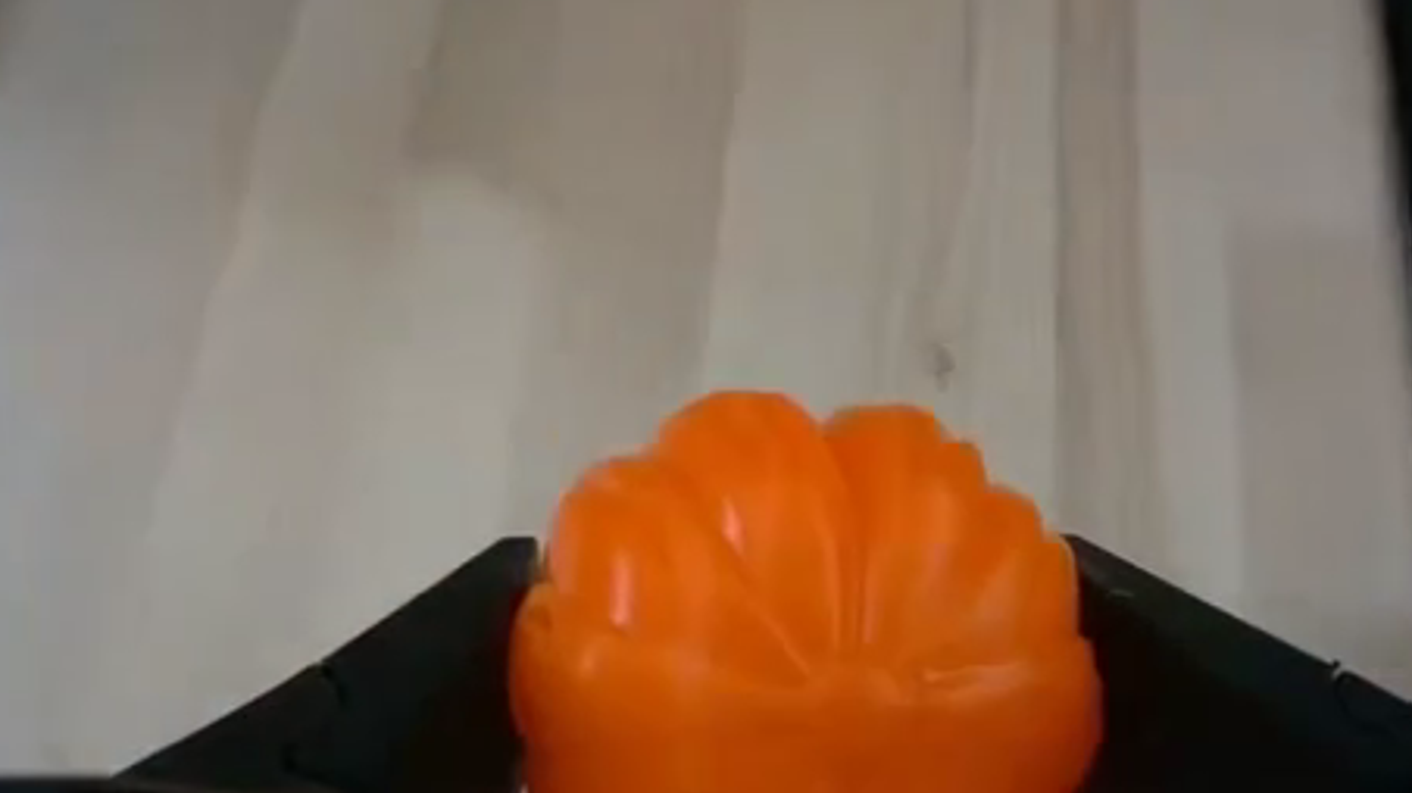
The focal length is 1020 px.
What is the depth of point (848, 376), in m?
0.263
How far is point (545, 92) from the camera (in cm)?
29.3
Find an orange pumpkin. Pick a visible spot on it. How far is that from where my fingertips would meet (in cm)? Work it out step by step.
Where the fingertips would meet: at (762, 593), depth ~ 11.0 cm
Orange pumpkin: at (807, 716), depth ~ 7.1 cm
Forward = object depth - fingertip depth = 7.1 - 11.0 = -3.9 cm
Right of the fingertips ~ 0.0 cm
Down from the fingertips ~ 0.2 cm
Straight-line distance = sqrt(forward**2 + right**2 + down**2) = sqrt((-3.9)**2 + 0.0**2 + 0.2**2) = 3.9 cm
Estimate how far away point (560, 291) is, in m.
0.273
